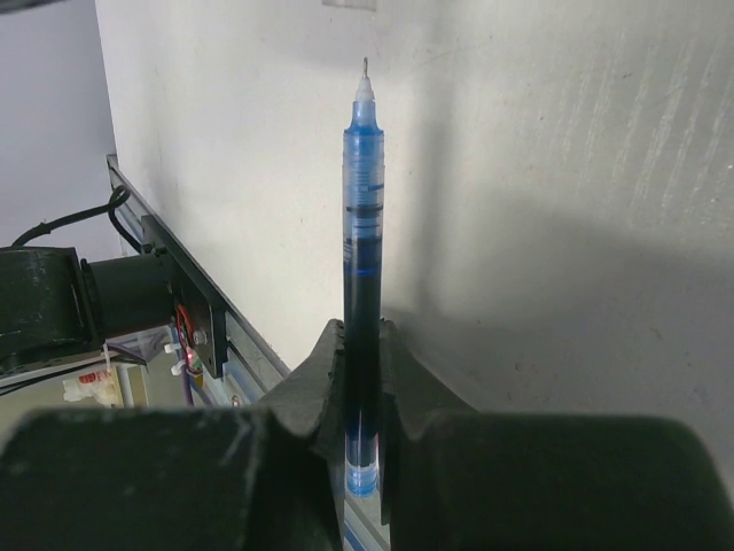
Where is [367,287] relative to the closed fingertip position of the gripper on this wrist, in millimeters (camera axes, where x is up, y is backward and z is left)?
(15, 38, -1)

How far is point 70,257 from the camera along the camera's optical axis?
12.88 inches

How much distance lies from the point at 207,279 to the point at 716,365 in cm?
30.1

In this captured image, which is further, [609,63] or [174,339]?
[174,339]

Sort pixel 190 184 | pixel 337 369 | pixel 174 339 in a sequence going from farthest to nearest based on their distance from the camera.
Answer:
pixel 174 339
pixel 190 184
pixel 337 369

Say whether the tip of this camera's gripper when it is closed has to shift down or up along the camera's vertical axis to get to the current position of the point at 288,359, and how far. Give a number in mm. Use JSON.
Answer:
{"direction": "down", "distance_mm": 24}

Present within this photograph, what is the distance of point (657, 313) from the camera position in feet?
0.271

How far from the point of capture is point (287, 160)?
0.187 metres

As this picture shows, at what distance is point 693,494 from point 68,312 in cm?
36.2

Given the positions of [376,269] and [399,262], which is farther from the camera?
[399,262]

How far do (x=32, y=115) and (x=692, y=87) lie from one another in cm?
65.4

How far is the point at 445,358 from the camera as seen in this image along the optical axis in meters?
0.132

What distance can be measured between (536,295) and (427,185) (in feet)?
0.141

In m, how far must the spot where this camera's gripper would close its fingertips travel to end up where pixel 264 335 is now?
0.113

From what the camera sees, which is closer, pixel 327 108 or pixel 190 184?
pixel 327 108

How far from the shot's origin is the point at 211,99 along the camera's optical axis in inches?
9.56

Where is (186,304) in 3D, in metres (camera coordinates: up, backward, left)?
(-0.021, -0.350, 0.143)

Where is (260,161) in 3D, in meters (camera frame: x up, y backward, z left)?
(0.055, -0.208, 0.050)

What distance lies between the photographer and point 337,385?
0.094 meters

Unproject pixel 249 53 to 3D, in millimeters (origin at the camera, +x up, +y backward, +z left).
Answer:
(100, -196, 53)

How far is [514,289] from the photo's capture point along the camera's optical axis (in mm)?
108

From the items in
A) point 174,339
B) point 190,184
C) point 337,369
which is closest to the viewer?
point 337,369

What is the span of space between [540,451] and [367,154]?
7.8 centimetres

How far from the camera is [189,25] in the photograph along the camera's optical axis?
24.8 centimetres

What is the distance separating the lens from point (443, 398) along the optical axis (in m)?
0.084

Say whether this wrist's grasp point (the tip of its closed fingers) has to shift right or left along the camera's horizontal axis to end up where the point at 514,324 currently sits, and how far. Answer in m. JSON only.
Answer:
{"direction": "right", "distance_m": 0.037}
